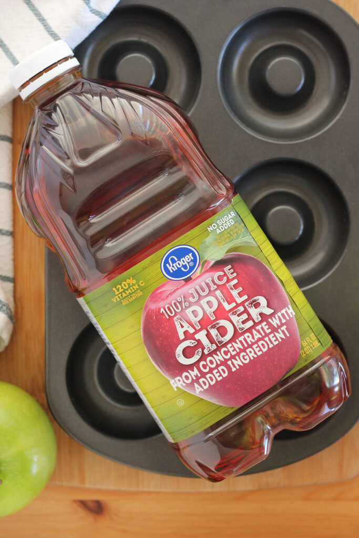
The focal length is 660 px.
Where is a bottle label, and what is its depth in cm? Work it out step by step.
Position in the image: (207, 322)
Edges: (124, 370), (289, 275)
Size in pixels = sqrt((289 - 124)^2 + (370 - 275)^2) = 190 px
Real size ≈ 11.8 cm
Depth = focal length * real size / size in pixels = 660 * 11.8 / 190 = 41.0 cm
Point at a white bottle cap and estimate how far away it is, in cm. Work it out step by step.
Position in the image: (41, 65)
Edges: (13, 85), (70, 49)
Size in pixels = sqrt((70 - 13)^2 + (85 - 49)^2) = 67 px
Real size ≈ 4.2 cm
Depth = focal length * real size / size in pixels = 660 * 4.2 / 67 = 41.4 cm
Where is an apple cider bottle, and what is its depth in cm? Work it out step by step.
Position in the image: (173, 267)
Edges: (34, 57), (276, 431)
Size in pixels = sqrt((276 - 34)^2 + (431 - 57)^2) = 445 px
Real size ≈ 28.8 cm
Depth = focal length * real size / size in pixels = 660 * 28.8 / 445 = 42.7 cm
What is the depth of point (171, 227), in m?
0.43
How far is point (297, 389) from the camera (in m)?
0.44
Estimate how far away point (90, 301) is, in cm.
40.7
